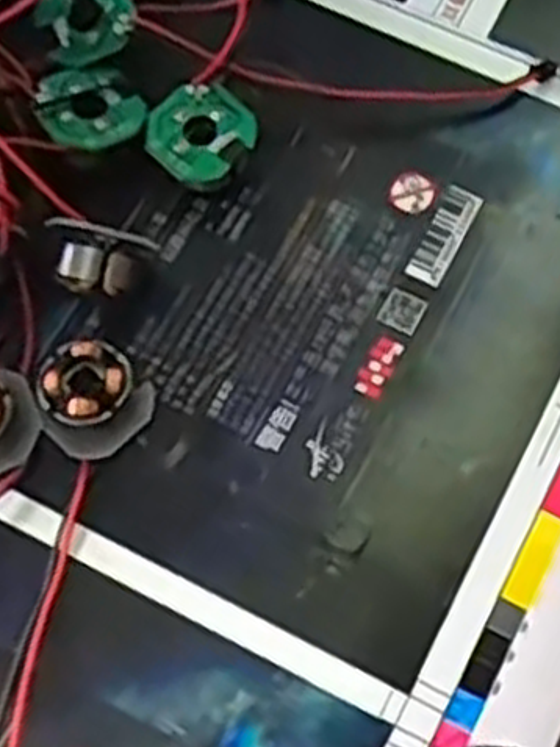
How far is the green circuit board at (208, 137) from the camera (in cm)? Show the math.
Opposite edges: (234, 94), (165, 172)
Real size: about 2.0 cm
Size in pixels = sqrt((234 - 165)^2 + (172 - 94)^2) = 104 px
Focal length: about 1180 px
Distance from the camera = focal length * real size / size in pixels = 1180 * 2.0 / 104 = 22.7 cm
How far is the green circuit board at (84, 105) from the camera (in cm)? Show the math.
Opposite edges: (34, 110), (149, 110)
Real size: about 2.3 cm
Size in pixels = 149 - 34 = 115 px
Distance from the camera = focal length * real size / size in pixels = 1180 * 2.3 / 115 = 23.6 cm
